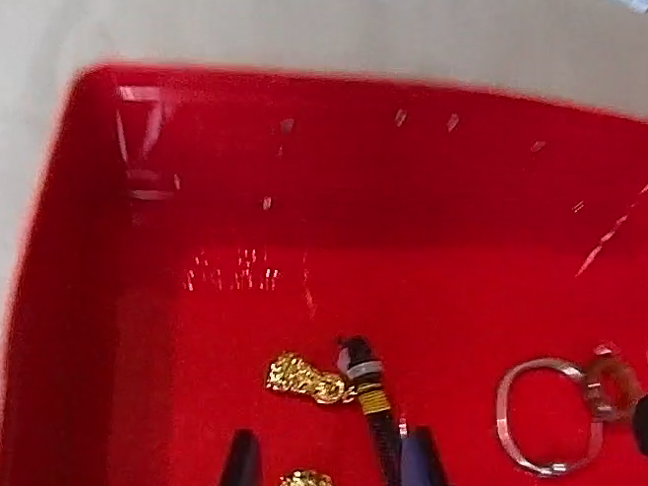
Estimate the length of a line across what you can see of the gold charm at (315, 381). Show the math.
Real size ≈ 3.0 cm
Edges: (267, 367), (353, 393)
Size in pixels = sqrt((353 - 267)^2 + (393 - 367)^2) = 90 px
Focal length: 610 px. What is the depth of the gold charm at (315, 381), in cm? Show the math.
Depth = focal length * real size / size in pixels = 610 * 3.0 / 90 = 20.3 cm
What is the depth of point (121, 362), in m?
0.196
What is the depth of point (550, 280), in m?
0.252
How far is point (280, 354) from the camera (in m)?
0.209
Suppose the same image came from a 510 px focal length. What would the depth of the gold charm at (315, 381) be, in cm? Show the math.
Depth = focal length * real size / size in pixels = 510 * 3.0 / 90 = 17.0 cm
